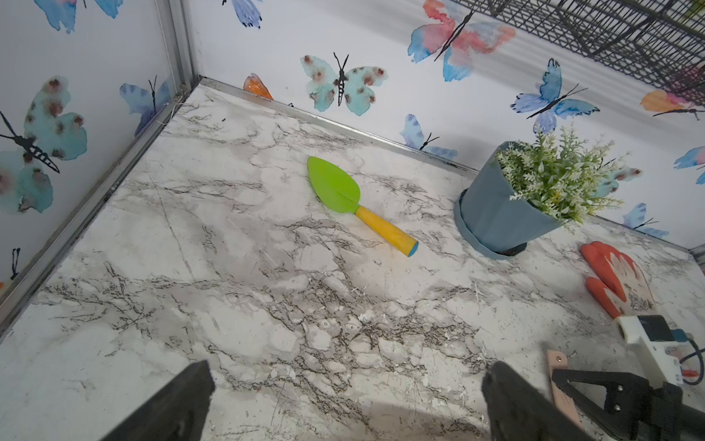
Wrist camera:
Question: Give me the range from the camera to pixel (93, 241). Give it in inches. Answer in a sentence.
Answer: Pixel (93, 241) sits about 12.1 inches away.

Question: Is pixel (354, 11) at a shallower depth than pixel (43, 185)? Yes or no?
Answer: No

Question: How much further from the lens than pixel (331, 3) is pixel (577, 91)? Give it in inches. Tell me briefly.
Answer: Roughly 2.5 inches.

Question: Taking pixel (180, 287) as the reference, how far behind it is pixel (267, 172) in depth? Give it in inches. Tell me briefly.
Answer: Looks like 4.5 inches.

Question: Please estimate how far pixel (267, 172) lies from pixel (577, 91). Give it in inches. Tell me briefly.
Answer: About 20.7 inches.

